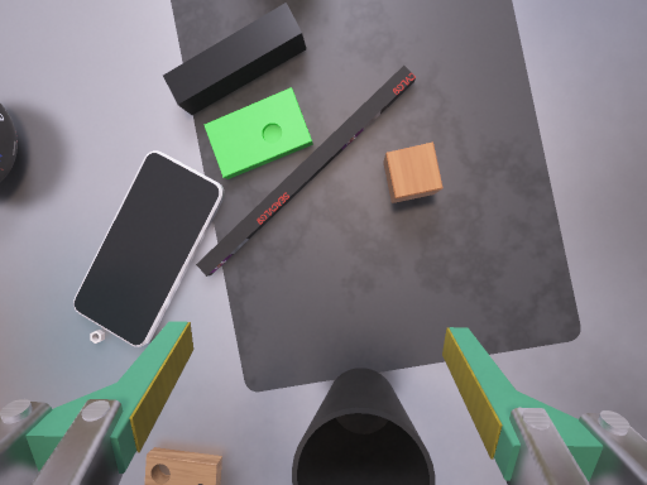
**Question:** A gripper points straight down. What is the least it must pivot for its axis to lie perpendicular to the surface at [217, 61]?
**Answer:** 0°

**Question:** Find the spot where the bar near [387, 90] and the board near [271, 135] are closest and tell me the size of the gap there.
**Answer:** 0.7 centimeters

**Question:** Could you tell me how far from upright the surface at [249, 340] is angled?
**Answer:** 90°

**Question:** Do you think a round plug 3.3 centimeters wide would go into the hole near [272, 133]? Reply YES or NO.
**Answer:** NO

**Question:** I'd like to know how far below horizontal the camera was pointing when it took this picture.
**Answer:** 84°

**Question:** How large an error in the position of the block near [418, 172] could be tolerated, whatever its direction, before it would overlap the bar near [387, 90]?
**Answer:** 3.0 centimeters

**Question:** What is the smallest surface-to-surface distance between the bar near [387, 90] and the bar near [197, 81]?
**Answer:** 6.7 centimeters

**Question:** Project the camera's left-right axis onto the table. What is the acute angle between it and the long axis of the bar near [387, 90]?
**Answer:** 43°

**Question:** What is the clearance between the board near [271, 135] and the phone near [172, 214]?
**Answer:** 0.7 centimeters

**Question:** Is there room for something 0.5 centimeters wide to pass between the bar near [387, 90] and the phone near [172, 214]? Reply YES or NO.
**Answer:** YES

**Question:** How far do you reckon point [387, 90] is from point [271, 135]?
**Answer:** 9.7 centimeters

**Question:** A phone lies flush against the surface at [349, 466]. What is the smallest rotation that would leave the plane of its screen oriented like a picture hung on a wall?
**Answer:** 7°

